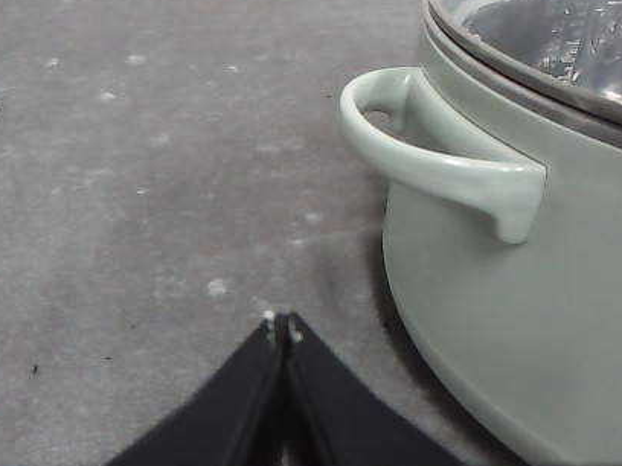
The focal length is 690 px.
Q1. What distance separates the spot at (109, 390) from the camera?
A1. Estimated at 27.7 centimetres.

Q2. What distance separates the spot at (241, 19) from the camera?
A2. Estimated at 63.9 centimetres.

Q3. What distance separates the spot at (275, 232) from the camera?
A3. Estimated at 36.7 centimetres.

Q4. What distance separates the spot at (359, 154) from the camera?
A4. Estimated at 19.8 centimetres.

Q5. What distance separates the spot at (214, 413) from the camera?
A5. Estimated at 9.3 centimetres.

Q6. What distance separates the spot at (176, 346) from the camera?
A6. Estimated at 29.7 centimetres.

